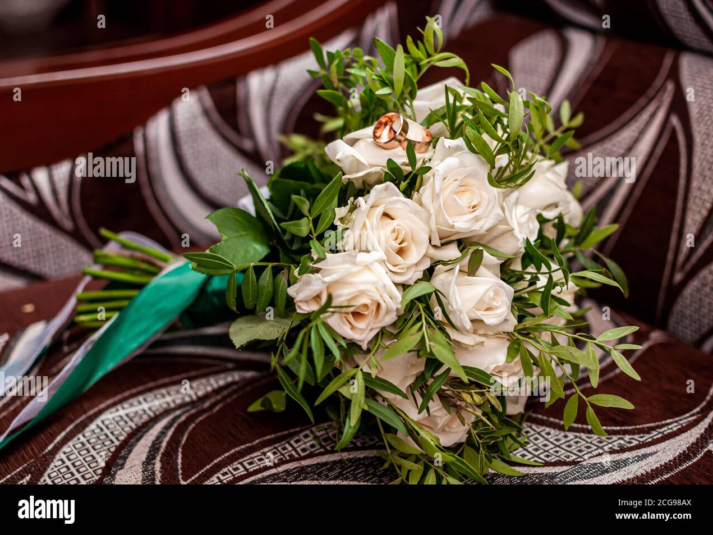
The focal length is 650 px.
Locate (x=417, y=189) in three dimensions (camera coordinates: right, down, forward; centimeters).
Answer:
(5, -6, 48)

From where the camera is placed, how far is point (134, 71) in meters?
0.91

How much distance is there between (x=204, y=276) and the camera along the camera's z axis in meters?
0.65

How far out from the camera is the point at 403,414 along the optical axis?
47 cm

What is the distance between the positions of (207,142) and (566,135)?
51cm

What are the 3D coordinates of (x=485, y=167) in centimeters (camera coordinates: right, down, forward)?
(9, -7, 47)

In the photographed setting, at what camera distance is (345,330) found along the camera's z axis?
1.40 ft

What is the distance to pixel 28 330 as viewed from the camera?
70 centimetres

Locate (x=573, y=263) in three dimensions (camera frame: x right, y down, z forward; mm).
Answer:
(260, -5, 781)

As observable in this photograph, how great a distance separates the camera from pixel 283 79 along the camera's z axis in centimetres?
91

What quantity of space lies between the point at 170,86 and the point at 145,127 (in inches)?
4.6

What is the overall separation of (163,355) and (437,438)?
344 millimetres

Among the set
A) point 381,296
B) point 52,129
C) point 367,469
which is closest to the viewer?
point 381,296

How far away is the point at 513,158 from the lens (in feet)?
1.56

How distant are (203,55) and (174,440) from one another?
1.98 ft

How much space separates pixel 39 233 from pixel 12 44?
4.11 feet

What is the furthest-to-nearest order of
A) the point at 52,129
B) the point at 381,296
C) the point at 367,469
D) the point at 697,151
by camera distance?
the point at 52,129 → the point at 697,151 → the point at 367,469 → the point at 381,296

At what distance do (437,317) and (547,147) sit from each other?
0.71ft

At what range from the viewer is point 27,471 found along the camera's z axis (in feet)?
1.75

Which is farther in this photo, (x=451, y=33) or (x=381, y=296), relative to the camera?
(x=451, y=33)

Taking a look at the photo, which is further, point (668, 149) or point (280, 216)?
point (668, 149)

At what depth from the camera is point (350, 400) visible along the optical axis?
1.62ft

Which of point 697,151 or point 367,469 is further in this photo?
point 697,151
